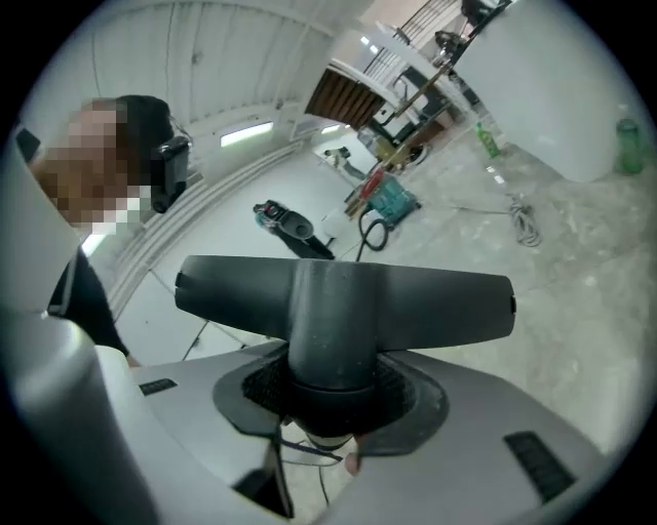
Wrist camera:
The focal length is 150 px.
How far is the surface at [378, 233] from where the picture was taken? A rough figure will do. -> 5 feet.
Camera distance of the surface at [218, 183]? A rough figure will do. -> 7 feet.
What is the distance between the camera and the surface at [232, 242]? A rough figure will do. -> 8 feet.
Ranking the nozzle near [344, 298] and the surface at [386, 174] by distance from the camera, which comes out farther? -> The surface at [386, 174].
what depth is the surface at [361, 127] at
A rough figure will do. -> 10 feet.
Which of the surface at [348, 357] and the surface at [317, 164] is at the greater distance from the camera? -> The surface at [317, 164].
